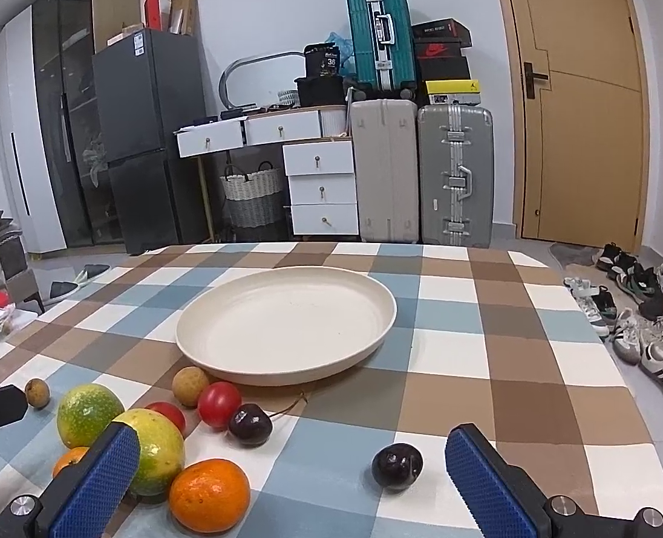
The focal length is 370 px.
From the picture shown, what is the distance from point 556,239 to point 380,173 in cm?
131.5

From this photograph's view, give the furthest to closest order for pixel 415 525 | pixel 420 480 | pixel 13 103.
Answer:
pixel 13 103, pixel 420 480, pixel 415 525

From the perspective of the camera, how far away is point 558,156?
1988 millimetres

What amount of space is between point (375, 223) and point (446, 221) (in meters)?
0.384

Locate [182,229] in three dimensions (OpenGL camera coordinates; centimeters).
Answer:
(-95.4, 27.8, -227.4)

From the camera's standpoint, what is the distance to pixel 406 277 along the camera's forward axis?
480 millimetres

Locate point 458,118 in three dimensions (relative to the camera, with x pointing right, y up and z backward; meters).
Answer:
(0.619, 0.744, -1.628)

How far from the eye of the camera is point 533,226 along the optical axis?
86.43 inches

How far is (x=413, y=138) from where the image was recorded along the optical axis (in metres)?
1.759

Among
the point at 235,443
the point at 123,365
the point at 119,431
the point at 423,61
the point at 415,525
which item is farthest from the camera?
the point at 423,61

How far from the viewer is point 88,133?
2.279m

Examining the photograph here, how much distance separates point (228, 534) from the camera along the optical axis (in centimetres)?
16.0

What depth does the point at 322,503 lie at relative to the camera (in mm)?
182

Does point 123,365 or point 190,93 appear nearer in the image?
point 123,365

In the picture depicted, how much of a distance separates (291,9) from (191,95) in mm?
883

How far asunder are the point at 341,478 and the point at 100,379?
0.258 metres

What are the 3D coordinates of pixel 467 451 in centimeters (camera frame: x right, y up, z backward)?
(4.0, -5.0, -9.0)

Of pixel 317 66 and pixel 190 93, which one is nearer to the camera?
pixel 317 66

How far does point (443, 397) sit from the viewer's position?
0.264 m

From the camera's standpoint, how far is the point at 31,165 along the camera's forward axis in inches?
99.64

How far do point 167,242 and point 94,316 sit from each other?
204.8 centimetres

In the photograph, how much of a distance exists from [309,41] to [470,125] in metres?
1.165

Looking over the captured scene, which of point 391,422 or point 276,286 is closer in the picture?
point 391,422
